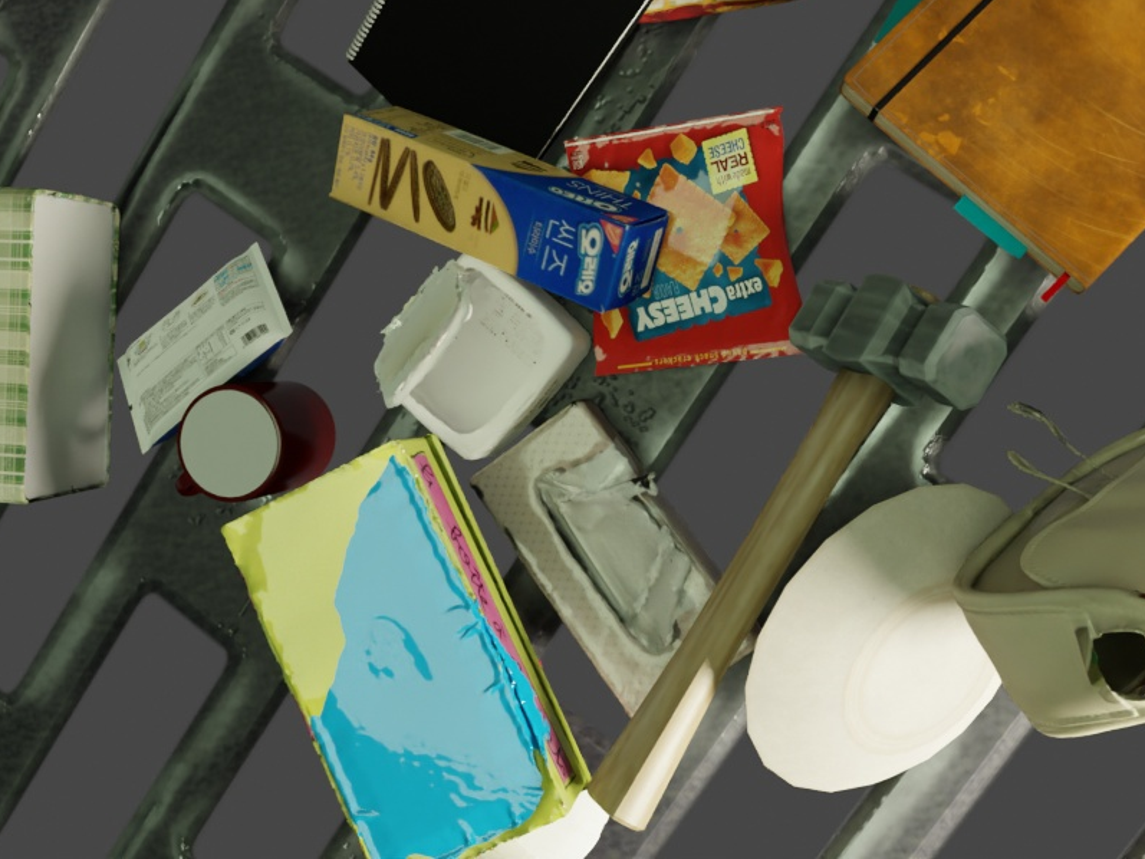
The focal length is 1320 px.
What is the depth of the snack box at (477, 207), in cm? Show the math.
Opposite edges: (339, 141), (654, 269)
True size ≈ 20.4 cm
Size in pixels = √((654 - 339)² + (269 - 141)²) = 340 px
Depth = focal length × true size / size in pixels = 1320 × 20.4 / 340 = 79.2 cm
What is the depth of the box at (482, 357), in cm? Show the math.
Opposite edges: (535, 288), (420, 424)
True size ≈ 10.6 cm
Size in pixels = √((535 - 420)² + (424 - 288)²) = 178 px
Depth = focal length × true size / size in pixels = 1320 × 10.6 / 178 = 78.6 cm
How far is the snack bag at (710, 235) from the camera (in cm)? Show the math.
Opposite edges: (669, 124), (700, 366)
True size ≈ 14.5 cm
Size in pixels = √((700 - 669)² + (366 - 124)²) = 244 px
Depth = focal length × true size / size in pixels = 1320 × 14.5 / 244 = 78.4 cm
